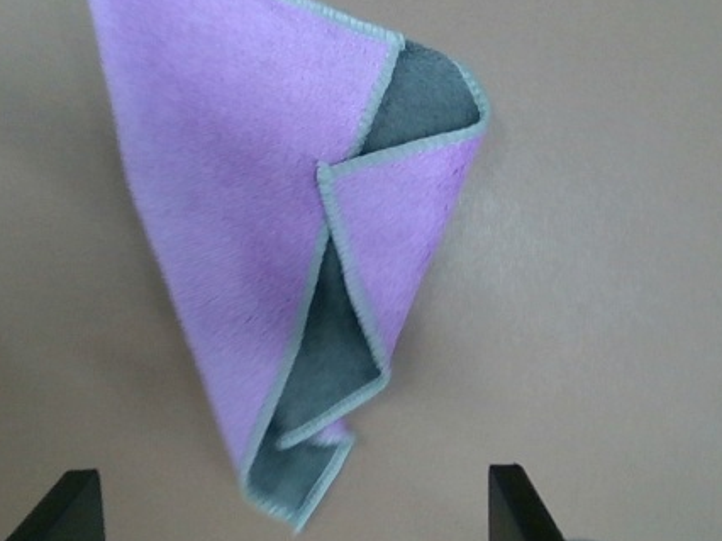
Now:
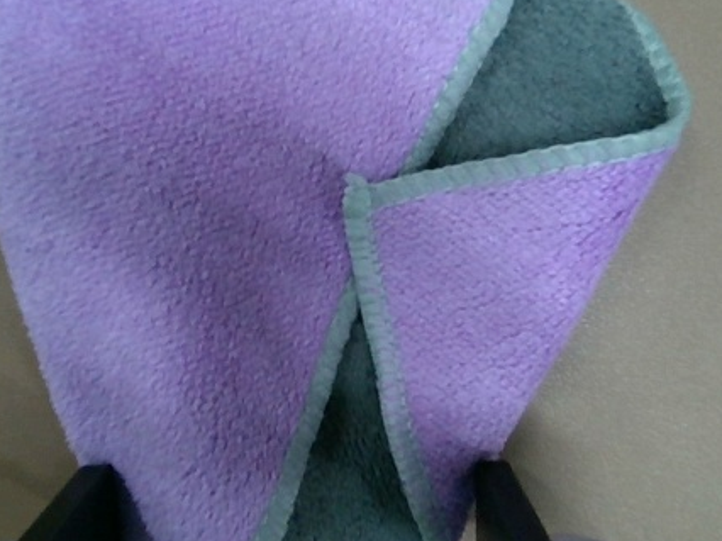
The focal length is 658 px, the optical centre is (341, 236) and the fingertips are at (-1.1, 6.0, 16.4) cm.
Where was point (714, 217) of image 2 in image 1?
[516, 167]
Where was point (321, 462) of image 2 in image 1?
[316, 315]
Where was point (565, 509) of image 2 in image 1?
[449, 341]
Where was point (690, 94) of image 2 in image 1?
[490, 106]
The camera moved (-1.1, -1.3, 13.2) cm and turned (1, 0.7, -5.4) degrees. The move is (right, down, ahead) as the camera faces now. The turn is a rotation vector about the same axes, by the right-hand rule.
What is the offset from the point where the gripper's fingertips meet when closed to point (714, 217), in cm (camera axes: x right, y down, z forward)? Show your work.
Same point in image 1: (516, 167)
Lens distortion: small
Without the rotation = (516, 167) rotated by (-1, -0.7, 5.4) degrees = (512, 195)
Shift in x = 512 − 714 = -202 px
Pixels from centre = 512 − 341 = 171 px
Depth = (focal length × move right − pixels from centre × move ahead) / shift = (658 × (-1.1) − 171 × 13.2) / (-202) = (-723.8 − 2257.2) / (-202) = -2981 / (-202) = 14.8 cm
Right of the camera = (x − centre x) × depth / focal length = (714 − 341) × 14.8 / 658 = 8.4 cm
Down from the camera = (y − centre y) × depth / focal length = (217 − 236) × 14.8 / 658 = -0.4 cm
Offset = (right, down, depth) − fingertips = (8.4, -0.4, 14.8) − (-1.1, 6.0, 16.4) = (9.5, -6.4, -1.6) cm
Would the fingertips close on that exact spot? no
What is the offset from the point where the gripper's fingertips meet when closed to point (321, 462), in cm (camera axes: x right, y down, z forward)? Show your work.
Same point in image 1: (316, 315)
Lens distortion: small
Without the rotation = (316, 315) rotated by (-1, -0.7, 5.4) degrees = (300, 324)
Shift in y = 324 − 462 = -138 px
Pixels from centre = 324 − 236 = 88 px
Depth = (focal length × move down − pixels from centre × move ahead) / shift = (658 × (-1.3) − 88 × 13.2) / (-138) = (-855.4 − 1161.6) / (-138) = -2017 / (-138) = 14.6 cm
Right of the camera = (x − centre x) × depth / focal length = (321 − 341) × 14.6 / 658 = -0.4 cm
Down from the camera = (y − centre y) × depth / focal length = (462 − 236) × 14.6 / 658 = 5.0 cm
Offset = (right, down, depth) − fingertips = (-0.4, 5.0, 14.6) − (-1.1, 6.0, 16.4) = (0.7, -1.0, -1.8) cm
Would the fingertips close on that exact spot? maybe
